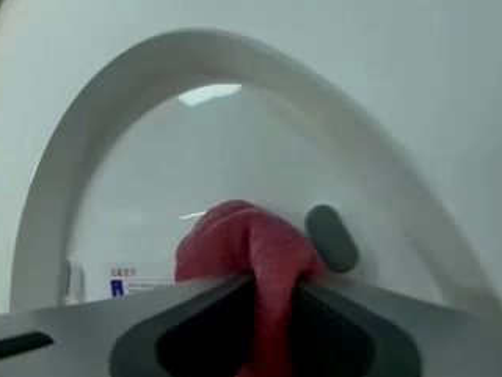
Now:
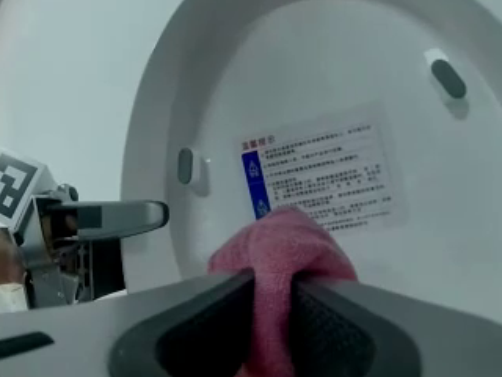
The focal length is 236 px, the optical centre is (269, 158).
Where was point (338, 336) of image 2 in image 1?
on the gripper
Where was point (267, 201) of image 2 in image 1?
hidden
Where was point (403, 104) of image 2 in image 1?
hidden
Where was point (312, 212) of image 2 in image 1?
hidden
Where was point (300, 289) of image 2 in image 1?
on the gripper
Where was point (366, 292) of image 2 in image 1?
on the gripper
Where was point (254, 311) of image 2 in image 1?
on the gripper
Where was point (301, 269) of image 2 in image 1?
on the gripper
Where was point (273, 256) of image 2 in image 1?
on the gripper
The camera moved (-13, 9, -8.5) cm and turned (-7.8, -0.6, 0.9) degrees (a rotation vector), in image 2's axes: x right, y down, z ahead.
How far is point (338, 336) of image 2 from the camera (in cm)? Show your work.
Same point in image 1: it moves with the camera, so can't triangulate
Depth by eye ≈ 6.6 cm
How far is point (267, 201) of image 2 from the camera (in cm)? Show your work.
Same point in image 1: hidden, so can't triangulate
Depth by eye ≈ 27.0 cm
